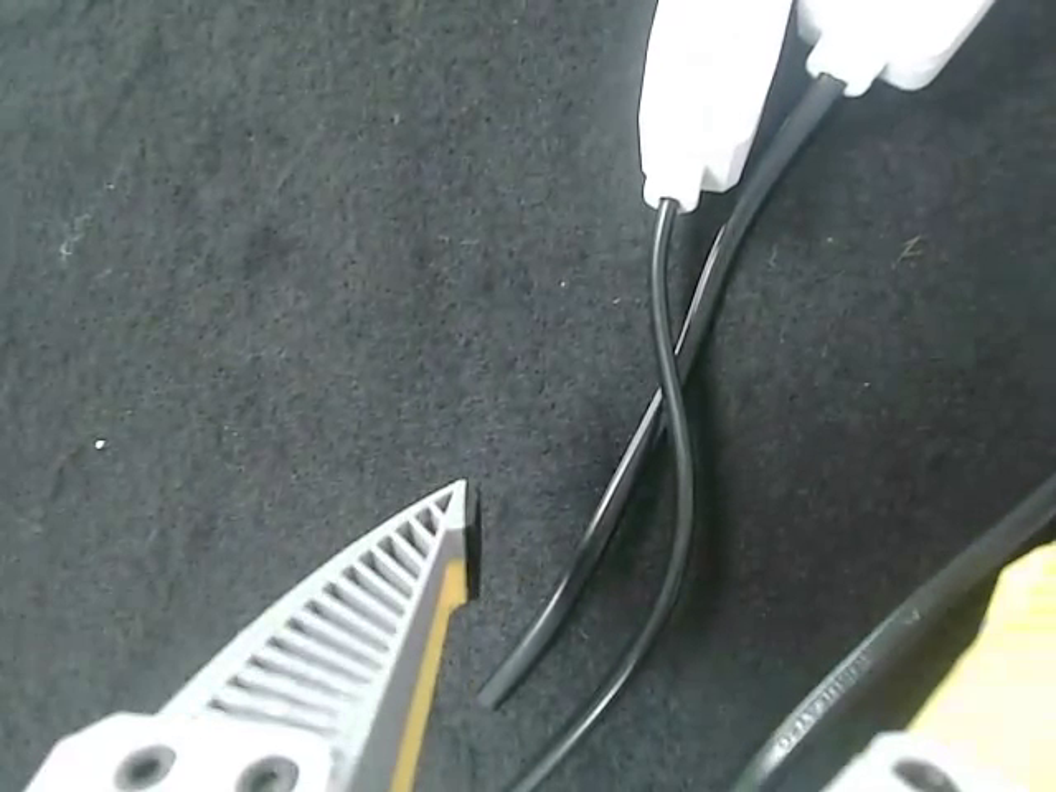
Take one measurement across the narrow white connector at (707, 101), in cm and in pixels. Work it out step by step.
Real size ≈ 2.0 cm
Opposite edges: (643, 92), (761, 109)
Apparent size = √((761 - 643)² + (109 - 92)²) = 119 px
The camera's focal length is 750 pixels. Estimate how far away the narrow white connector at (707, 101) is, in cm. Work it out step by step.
Depth = focal length · real size / apparent size = 750 · 2.0 / 119 = 12.6 cm
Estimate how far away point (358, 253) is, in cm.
17.0
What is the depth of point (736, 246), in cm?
14.6
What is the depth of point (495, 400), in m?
0.16
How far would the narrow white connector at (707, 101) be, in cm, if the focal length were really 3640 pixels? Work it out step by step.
Depth = focal length · real size / apparent size = 3640 · 2.0 / 119 = 61.2 cm
